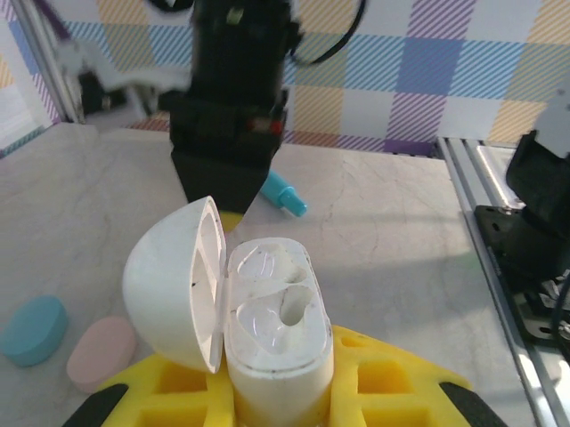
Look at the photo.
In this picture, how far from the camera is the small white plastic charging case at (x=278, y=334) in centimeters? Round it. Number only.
6
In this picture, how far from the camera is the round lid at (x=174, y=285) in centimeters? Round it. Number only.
6
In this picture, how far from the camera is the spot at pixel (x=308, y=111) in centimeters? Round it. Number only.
65
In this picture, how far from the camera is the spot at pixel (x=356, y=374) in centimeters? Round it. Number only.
6
